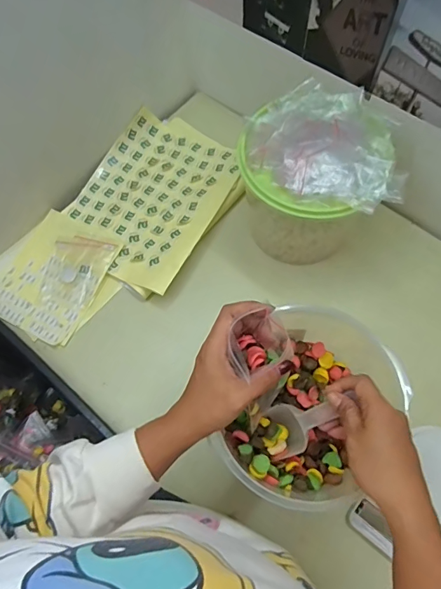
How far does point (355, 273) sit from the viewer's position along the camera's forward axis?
0.703 meters

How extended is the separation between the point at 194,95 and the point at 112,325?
50.8cm

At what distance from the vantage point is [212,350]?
0.392 metres

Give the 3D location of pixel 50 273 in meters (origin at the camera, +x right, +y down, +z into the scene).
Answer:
(-0.294, -0.037, 0.726)

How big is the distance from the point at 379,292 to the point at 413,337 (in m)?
0.089

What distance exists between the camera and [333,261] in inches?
27.93

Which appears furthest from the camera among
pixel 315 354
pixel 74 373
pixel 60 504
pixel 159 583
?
pixel 74 373

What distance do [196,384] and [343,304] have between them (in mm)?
388

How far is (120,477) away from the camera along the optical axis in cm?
37.9

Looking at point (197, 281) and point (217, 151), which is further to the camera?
point (217, 151)

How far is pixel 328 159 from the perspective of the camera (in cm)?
53.5

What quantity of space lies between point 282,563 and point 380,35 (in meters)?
0.628

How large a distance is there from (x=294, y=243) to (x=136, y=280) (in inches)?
10.55

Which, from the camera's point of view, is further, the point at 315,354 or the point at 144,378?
the point at 144,378

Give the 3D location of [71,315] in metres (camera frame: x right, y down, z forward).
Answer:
(-0.248, 0.034, 0.700)

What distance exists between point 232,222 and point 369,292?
0.260m

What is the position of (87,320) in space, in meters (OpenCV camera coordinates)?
(-0.221, 0.044, 0.697)

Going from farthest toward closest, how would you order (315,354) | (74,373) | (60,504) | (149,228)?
(149,228), (74,373), (315,354), (60,504)

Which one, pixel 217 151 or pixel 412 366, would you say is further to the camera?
pixel 217 151

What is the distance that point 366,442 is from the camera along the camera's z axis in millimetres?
370

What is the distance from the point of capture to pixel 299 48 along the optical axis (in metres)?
0.635

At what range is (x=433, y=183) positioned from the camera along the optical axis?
0.675 metres

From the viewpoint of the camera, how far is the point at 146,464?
0.388 m
